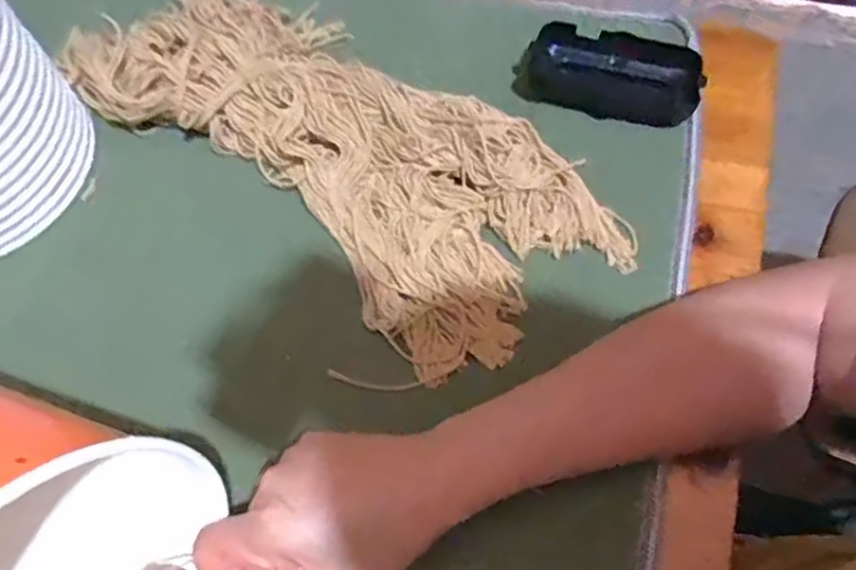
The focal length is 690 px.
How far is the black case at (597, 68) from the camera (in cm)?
46.5
